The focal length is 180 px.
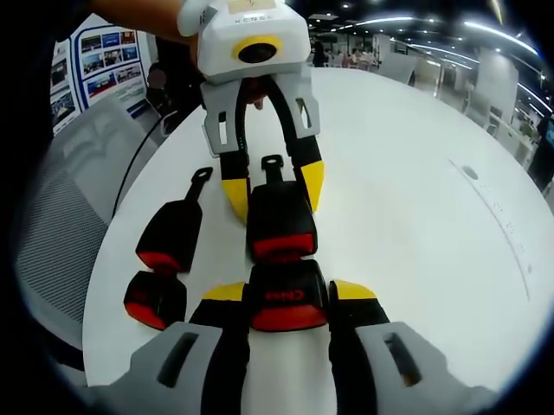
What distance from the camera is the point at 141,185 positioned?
0.822ft

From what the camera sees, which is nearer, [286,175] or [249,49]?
[249,49]

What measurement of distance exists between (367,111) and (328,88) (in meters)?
0.287

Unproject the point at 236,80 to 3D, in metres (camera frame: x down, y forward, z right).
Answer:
(-0.097, 0.117, -0.036)

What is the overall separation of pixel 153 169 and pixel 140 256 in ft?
0.760

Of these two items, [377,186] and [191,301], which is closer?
[191,301]

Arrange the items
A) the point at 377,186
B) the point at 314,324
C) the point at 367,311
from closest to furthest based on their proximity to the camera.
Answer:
the point at 367,311 < the point at 314,324 < the point at 377,186

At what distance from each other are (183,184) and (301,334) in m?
0.232

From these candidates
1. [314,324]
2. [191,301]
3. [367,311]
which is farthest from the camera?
[191,301]

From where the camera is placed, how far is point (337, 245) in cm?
14.9

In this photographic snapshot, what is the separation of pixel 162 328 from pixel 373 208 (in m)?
0.218

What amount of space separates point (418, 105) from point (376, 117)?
14.52 inches

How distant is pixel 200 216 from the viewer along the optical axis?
0.174 m

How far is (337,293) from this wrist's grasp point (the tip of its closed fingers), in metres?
0.048

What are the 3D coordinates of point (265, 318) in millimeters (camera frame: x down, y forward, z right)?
(66, 92, -10)

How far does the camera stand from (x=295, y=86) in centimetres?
12.7

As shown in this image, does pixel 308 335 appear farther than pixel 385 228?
No

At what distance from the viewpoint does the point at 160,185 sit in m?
0.240

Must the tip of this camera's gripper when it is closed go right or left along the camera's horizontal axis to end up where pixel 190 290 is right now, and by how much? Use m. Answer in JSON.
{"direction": "left", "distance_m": 0.082}

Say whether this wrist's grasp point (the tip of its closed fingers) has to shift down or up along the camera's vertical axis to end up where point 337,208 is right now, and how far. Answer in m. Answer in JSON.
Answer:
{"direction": "up", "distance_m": 0.058}

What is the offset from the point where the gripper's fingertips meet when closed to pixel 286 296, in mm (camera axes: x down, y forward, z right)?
(-8, -28, -2)

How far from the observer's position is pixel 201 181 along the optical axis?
0.730ft

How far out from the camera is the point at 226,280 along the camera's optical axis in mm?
135

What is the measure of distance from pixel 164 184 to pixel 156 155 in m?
0.156

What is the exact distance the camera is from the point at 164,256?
0.119 m

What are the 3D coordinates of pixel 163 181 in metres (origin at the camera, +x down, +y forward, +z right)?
(-0.038, 0.248, -0.191)

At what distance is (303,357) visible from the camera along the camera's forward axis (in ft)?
0.294
